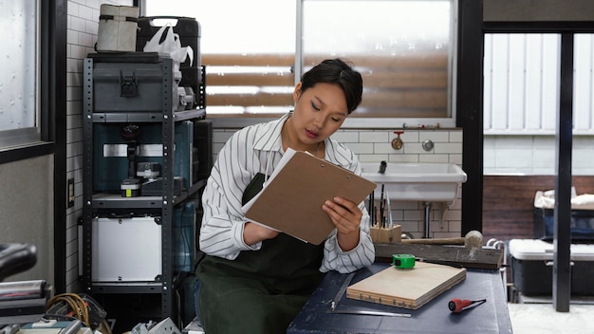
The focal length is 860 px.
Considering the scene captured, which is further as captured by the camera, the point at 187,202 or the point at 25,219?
the point at 187,202

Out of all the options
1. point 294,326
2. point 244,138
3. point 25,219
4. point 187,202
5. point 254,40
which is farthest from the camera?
point 254,40

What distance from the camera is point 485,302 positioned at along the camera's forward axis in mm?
2617

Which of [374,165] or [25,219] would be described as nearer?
[25,219]

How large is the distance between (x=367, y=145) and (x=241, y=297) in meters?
3.37

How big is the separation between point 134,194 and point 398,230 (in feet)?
5.53

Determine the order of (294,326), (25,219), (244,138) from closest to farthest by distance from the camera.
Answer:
(294,326) → (244,138) → (25,219)

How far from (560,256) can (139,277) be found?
11.6 feet

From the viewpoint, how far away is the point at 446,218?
6.16m

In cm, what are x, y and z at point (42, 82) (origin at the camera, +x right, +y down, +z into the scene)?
(-130, -43, 436)

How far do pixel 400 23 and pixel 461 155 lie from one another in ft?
3.49

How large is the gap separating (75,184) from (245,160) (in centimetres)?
194

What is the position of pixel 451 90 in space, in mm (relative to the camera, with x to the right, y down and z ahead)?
(1132, -561, 6285)

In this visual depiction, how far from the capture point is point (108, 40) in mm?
4742

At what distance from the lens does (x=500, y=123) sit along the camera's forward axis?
6.95 metres

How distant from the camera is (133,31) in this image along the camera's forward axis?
488 centimetres

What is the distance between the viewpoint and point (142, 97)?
15.4 feet

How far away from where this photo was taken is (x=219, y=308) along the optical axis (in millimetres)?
2914

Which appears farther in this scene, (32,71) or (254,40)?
(254,40)

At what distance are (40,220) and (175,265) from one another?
0.87 m

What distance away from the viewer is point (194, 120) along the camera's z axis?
5.99 meters

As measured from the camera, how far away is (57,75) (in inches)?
174

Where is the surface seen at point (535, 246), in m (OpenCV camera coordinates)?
(1.91, 0.63, 6.86)
